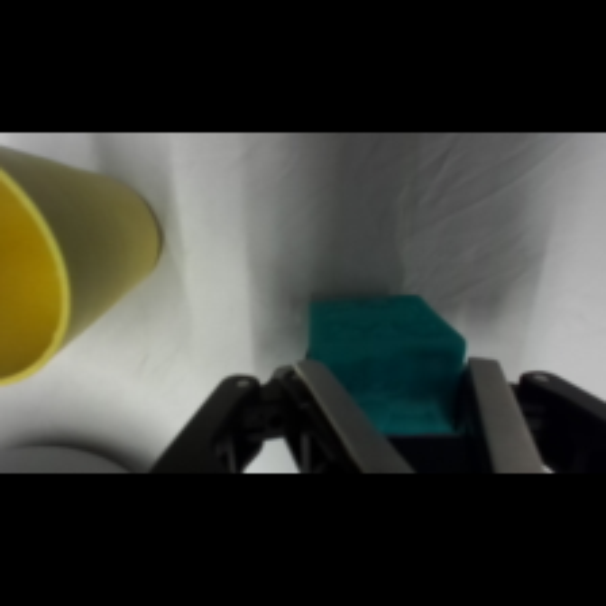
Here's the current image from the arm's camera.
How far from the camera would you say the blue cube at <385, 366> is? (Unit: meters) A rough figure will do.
about 0.12 m
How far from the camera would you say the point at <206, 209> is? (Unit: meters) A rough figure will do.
about 0.16 m
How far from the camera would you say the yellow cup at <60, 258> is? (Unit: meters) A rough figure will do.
about 0.09 m
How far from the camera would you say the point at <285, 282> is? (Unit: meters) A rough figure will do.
about 0.17 m
